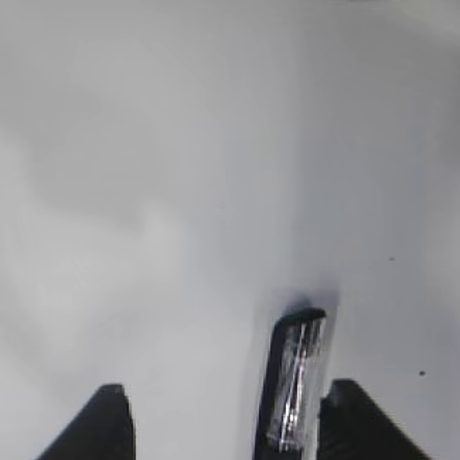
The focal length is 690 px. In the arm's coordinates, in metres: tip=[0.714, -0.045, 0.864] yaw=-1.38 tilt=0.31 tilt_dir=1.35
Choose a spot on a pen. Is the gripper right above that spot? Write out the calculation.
Pen: at (292, 367)
Going straight down, the gripper lands at: (284, 285)
Offset right in the picture ~ 0.004 m
Offset up in the picture ~ -0.019 m
Picture right, in the arm's axes = (cos(yaw), sin(yaw)) = (cos(-1.38), sin(-1.38)) = (0.190, -0.982)
Picture up, in the arm's axes = (-sin(yaw), cos(yaw)) = (0.982, 0.190)
Move = offset right * picture right + offset up * picture up = 0.004 * (0.190, -0.982) + (-0.019) * (0.982, 0.190) = (-0.018, -0.008) m
Target = tip + move = (0.714, -0.045) + (-0.018, -0.008) = (0.696, -0.053) m
Distance to move = sqrt((-0.018)**2 + (-0.008)**2) = 0.01970 m
Lined up (within 0.02 m)? 0.01970 < 0.02, so yes
